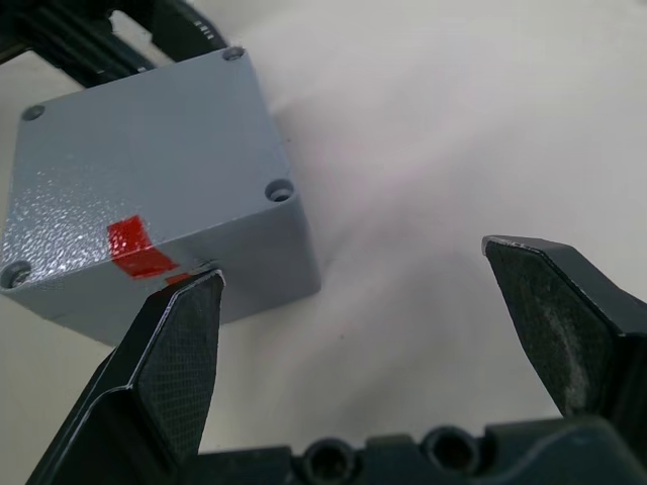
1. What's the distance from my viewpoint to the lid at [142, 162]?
around 4.2 in
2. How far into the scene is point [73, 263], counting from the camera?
around 3.6 in
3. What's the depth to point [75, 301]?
around 3.9 in
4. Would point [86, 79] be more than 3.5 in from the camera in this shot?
yep
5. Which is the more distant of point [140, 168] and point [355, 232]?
point [355, 232]
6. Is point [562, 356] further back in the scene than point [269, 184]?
nope
